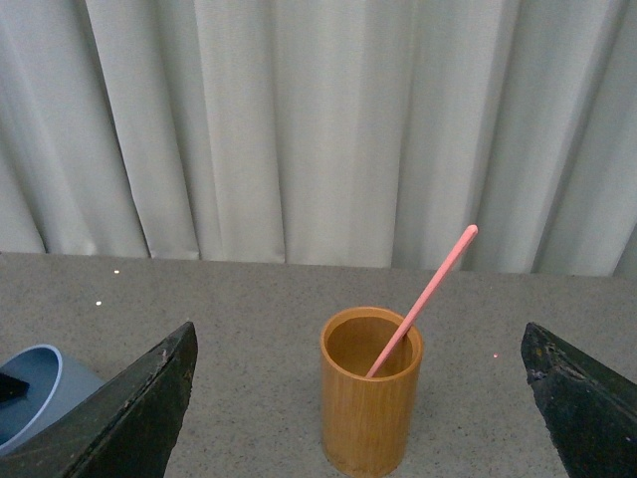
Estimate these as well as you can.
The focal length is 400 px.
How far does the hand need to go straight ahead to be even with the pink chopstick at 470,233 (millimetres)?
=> 186 millimetres
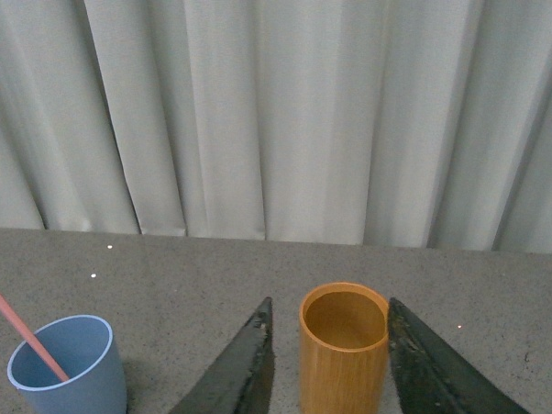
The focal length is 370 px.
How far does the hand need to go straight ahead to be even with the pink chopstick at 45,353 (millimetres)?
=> 125 millimetres
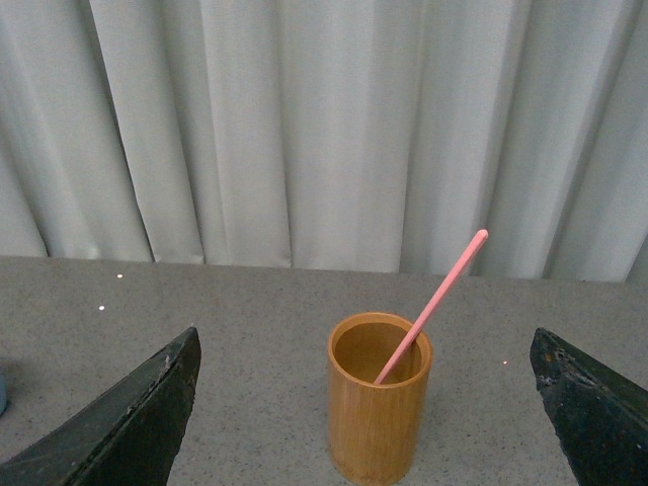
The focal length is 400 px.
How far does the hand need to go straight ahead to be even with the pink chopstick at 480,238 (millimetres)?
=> 187 millimetres
